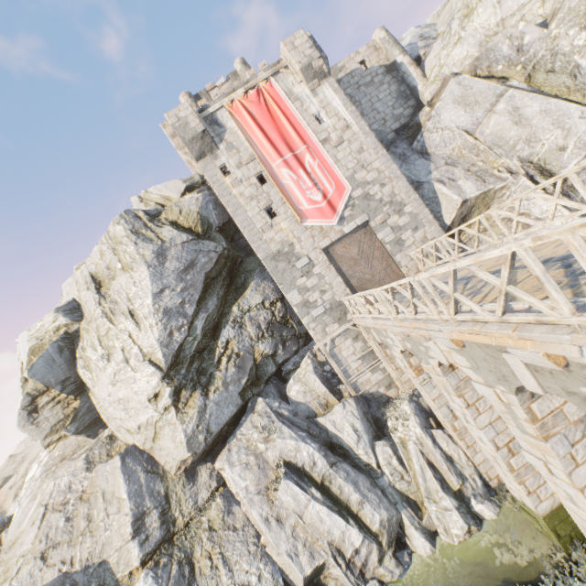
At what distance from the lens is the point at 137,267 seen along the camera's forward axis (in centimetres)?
1598

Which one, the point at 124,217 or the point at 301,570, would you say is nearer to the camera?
the point at 301,570

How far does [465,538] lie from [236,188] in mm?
18186

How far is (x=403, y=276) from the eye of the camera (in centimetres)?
1584

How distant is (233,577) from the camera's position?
11.9 meters

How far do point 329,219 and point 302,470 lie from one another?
1217cm

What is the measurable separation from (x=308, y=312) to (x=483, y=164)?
40.7ft

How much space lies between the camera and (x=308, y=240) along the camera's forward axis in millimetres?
15773

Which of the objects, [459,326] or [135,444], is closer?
[459,326]

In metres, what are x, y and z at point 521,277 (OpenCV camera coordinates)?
(4.67, -0.31, 5.99)

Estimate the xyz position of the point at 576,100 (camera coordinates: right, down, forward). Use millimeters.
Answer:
(13767, -9364, 14234)

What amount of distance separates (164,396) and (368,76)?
76.1ft

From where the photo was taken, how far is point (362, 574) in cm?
1123

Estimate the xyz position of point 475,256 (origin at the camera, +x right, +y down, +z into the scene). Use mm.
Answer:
(2467, -488, 3957)

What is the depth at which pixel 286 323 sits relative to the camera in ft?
55.7

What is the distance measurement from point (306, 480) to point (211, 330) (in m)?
8.49

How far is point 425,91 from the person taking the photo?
1892cm

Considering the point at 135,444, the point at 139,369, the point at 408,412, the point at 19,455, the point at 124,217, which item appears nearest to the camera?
the point at 408,412

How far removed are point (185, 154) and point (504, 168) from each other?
667 inches

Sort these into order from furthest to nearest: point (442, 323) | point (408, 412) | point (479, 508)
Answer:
1. point (408, 412)
2. point (479, 508)
3. point (442, 323)

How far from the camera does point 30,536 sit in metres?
14.8

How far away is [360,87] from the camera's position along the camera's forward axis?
1958 cm

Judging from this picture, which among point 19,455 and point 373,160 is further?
point 19,455
